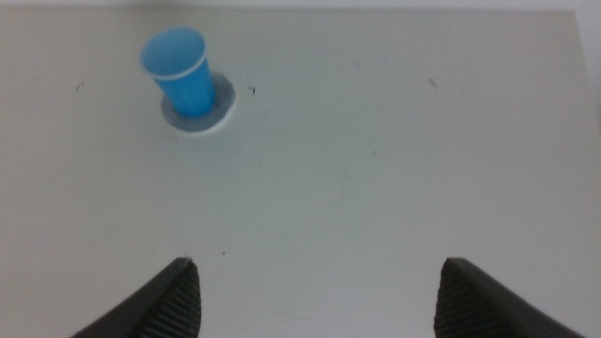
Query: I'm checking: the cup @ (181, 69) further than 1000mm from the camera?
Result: no
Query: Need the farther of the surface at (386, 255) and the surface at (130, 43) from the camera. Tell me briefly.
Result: Farther: the surface at (130, 43)
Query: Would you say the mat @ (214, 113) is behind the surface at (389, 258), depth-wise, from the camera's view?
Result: yes
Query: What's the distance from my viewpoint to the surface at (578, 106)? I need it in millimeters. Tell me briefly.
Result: 492mm or so.
